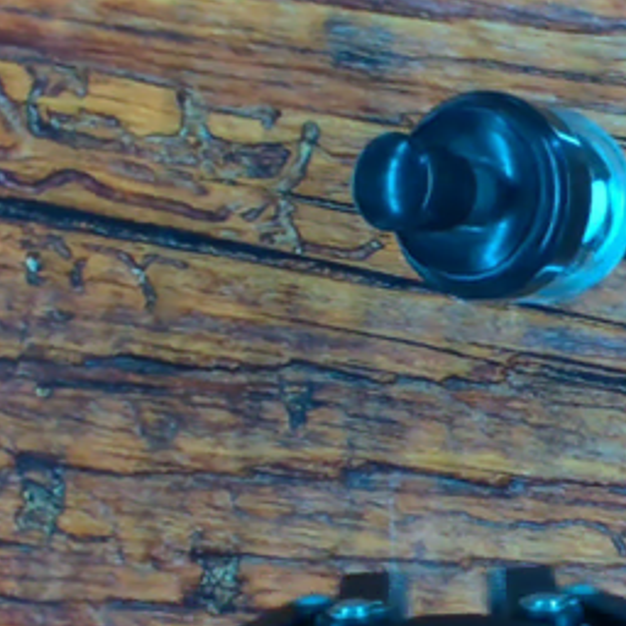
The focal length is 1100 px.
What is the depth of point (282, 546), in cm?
44.8
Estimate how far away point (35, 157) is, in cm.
44.4
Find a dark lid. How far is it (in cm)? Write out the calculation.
Pixel: (473, 184)
Edge pixels: (411, 261), (553, 119)
Span in the image = √((553 - 411)² + (261 - 119)²) = 201 px
True span ≈ 6.0 cm
Distance from the camera = focal length × true span / span in the image = 1100 × 6.0 / 201 = 32.8 cm
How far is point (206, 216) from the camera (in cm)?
44.6
